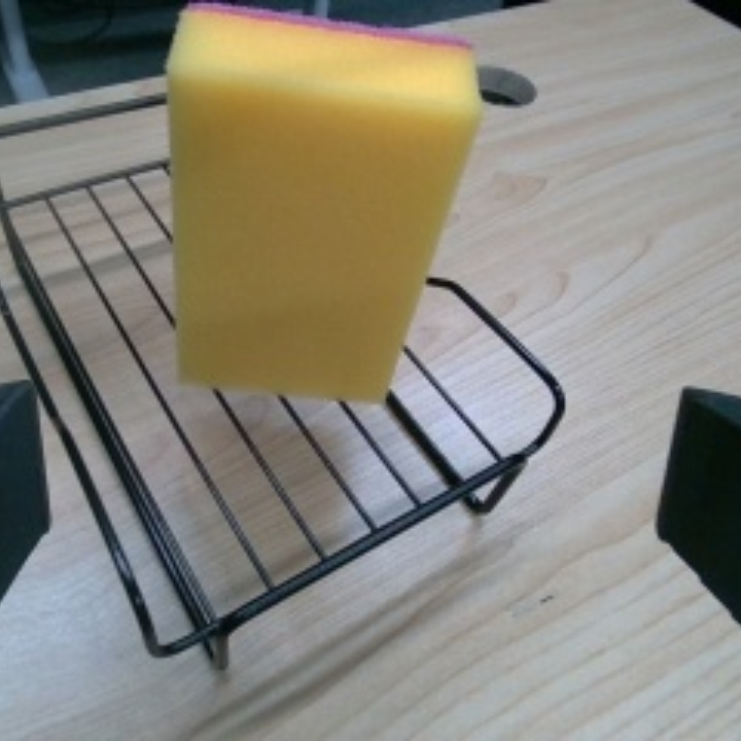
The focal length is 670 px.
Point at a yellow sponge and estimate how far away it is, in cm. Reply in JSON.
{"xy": [325, 112], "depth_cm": 14.5}
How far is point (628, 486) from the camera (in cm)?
25.7
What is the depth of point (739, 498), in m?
0.077
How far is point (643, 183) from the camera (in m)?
0.381
